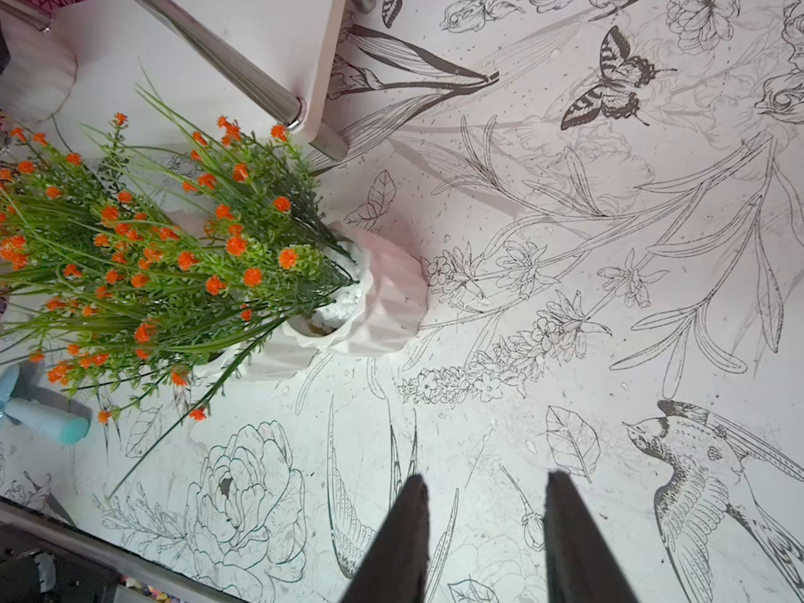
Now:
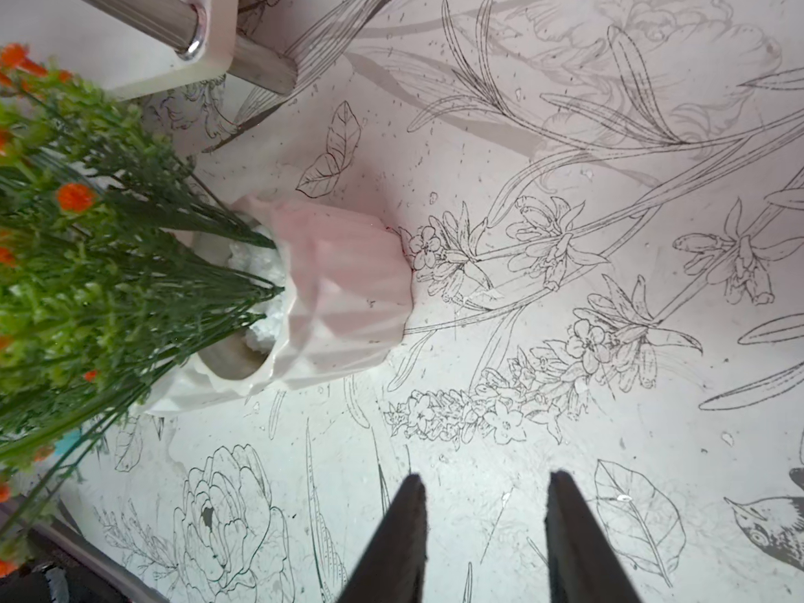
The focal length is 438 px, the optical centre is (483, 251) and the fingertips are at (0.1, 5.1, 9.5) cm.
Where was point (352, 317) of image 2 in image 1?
[396, 305]
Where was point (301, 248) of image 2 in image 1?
[373, 254]
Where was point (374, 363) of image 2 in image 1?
[396, 348]
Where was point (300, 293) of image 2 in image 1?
[374, 280]
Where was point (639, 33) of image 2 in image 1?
[581, 152]
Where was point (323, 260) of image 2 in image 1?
[384, 264]
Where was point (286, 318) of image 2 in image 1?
[363, 296]
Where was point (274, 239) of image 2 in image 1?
[354, 248]
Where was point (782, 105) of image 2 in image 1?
[654, 200]
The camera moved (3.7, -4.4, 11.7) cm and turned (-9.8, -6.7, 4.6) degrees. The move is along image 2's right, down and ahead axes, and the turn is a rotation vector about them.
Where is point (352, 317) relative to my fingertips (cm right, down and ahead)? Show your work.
Same point in image 1: (396, 305)
Lens distortion: small
Without the rotation = (396, 305) rotated by (9.8, 6.7, -4.6) degrees = (450, 234)
Parallax in x = 450 - 352 = 98 px
Pixels from centre = 450 - 483 = -33 px
Depth = (focal length * move right - pixels from centre * move ahead) / parallax = (438 * 3.7 - (-33) * 11.7) / 98 = (1620.6 - (-386.1)) / 98 = 2006.7 / 98 = 20.5 cm
Right of the camera: about -6.1 cm
Down from the camera: about 2.9 cm
Offset = (right, down, depth) - fingertips = (-6.1, 2.9, 20.5) - (0.1, 5.1, 9.5) = (-6.2, -2.2, 11.0) cm
Between the fingers? no
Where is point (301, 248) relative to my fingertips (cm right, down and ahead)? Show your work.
Same point in image 1: (373, 254)
Lens distortion: small
Without the rotation = (373, 254) rotated by (9.8, 6.7, -4.6) degrees = (423, 186)
Parallax in x = 423 - 301 = 122 px
Pixels from centre = 423 - 483 = -60 px
Depth = (focal length * move right - pixels from centre * move ahead) / parallax = (438 * 3.7 - (-60) * 11.7) / 122 = (1620.6 - (-702)) / 122 = 2322.6 / 122 = 19.0 cm
Right of the camera = (x - centre x) * depth / focal length = (301 - 483) * 19.0 / 438 = -7.9 cm
Down from the camera = (y - centre y) * depth / focal length = (248 - 251) * 19.0 / 438 = -0.1 cm
Offset = (right, down, depth) - fingertips = (-7.9, -0.1, 19.0) - (0.1, 5.1, 9.5) = (-8.0, -5.2, 9.5) cm
Between the fingers? no
